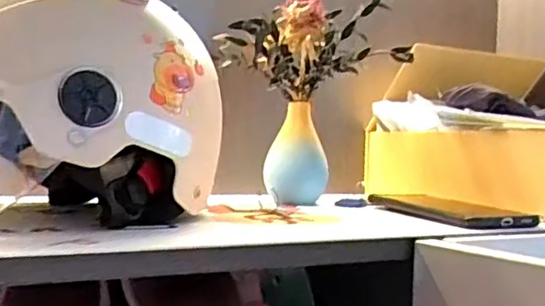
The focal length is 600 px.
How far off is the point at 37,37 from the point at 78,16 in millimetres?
30

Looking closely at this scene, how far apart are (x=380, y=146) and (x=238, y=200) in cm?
27.1

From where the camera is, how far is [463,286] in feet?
1.335

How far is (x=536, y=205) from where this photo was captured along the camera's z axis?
22.26 inches

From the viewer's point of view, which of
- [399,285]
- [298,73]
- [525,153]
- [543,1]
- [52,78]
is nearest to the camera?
[52,78]

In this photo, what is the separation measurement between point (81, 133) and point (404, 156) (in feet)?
1.516

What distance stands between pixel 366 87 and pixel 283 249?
0.363 meters

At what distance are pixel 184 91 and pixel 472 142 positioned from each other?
34.3 centimetres

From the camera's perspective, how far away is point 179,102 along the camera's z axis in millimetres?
428

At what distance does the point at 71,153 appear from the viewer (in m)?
0.372

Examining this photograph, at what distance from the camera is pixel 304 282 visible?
1.937ft

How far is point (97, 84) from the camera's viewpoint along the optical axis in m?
0.381

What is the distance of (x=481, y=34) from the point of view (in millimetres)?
936

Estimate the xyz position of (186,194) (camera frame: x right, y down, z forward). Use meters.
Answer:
(-0.063, 0.031, 0.442)

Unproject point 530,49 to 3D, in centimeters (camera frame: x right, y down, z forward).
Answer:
(40.8, -16.3, 95.7)

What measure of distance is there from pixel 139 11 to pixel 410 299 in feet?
0.934

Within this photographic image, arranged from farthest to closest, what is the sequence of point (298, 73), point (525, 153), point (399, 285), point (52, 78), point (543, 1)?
point (543, 1) → point (298, 73) → point (525, 153) → point (399, 285) → point (52, 78)

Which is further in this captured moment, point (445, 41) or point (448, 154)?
point (445, 41)

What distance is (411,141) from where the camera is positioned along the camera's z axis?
72.6 centimetres

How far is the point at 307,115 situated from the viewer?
0.638 m

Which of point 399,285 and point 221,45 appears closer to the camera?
point 399,285

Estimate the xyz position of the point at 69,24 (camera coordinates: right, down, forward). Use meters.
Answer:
(-0.133, -0.084, 0.390)

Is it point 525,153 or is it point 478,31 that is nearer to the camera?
point 525,153
